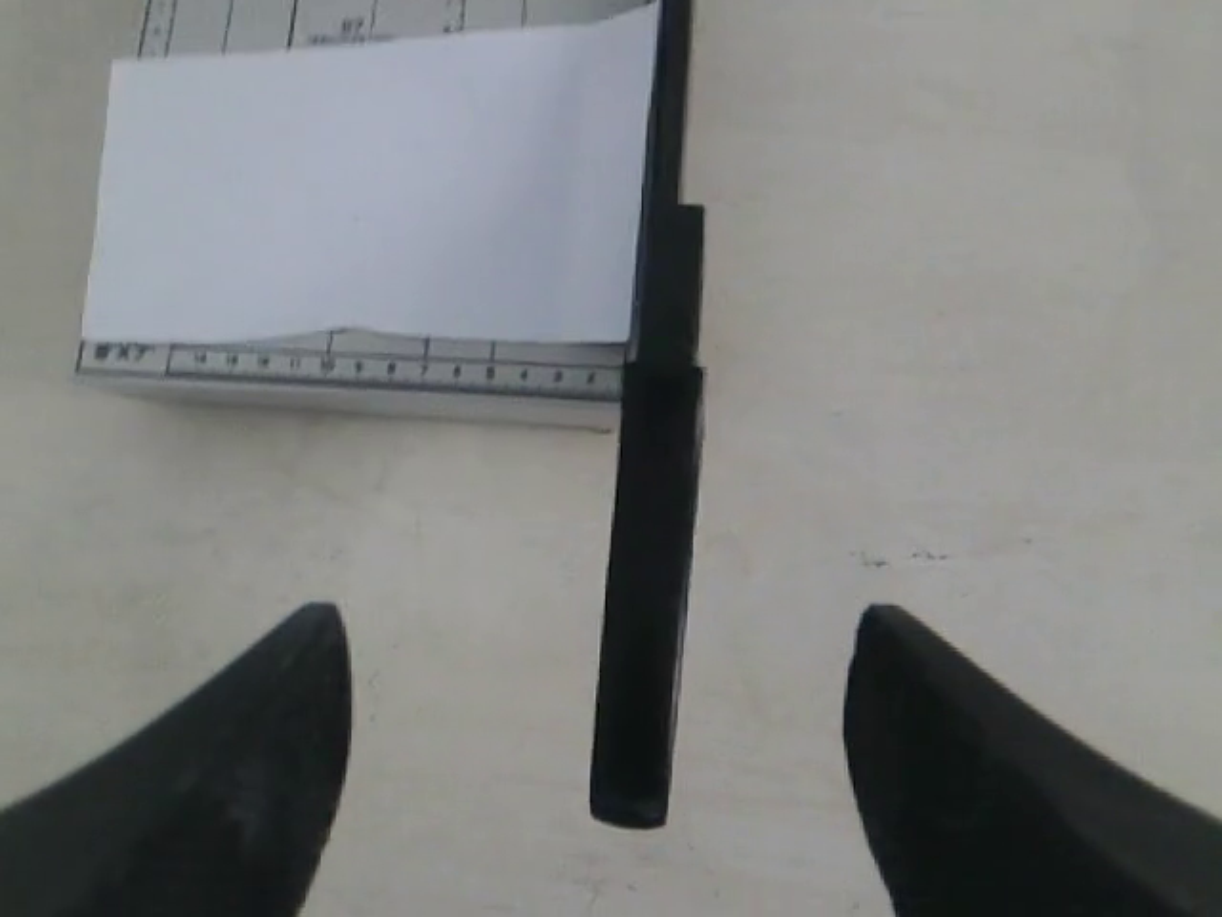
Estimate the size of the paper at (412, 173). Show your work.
Real size ≈ 17.4 cm
Opposite edges: (101, 175), (641, 172)
Apparent size = √((641 − 101)² + (175 − 172)²) = 540 px
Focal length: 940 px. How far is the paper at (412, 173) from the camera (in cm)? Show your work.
Depth = focal length × real size / apparent size = 940 × 17.4 / 540 = 30.3 cm
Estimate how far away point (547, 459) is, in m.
0.304
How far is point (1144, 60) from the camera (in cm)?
30.7
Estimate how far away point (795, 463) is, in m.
0.293
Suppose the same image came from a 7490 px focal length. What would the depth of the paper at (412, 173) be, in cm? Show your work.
Depth = focal length × real size / apparent size = 7490 × 17.4 / 540 = 241.3 cm
